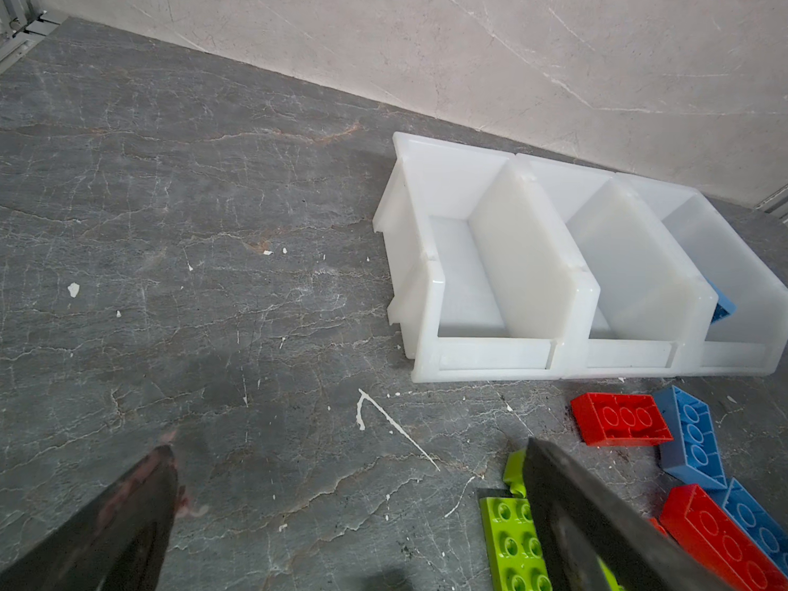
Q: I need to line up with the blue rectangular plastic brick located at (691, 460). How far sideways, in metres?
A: Right by 0.252 metres
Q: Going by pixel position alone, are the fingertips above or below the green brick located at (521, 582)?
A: Above
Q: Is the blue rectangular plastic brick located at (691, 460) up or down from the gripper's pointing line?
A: Down
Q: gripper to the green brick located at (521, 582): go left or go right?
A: Right
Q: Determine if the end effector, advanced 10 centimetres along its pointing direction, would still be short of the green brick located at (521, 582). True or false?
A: False
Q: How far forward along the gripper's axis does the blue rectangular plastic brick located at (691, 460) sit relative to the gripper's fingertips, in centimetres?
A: 11.4 centimetres
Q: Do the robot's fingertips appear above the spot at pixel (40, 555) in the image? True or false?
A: True
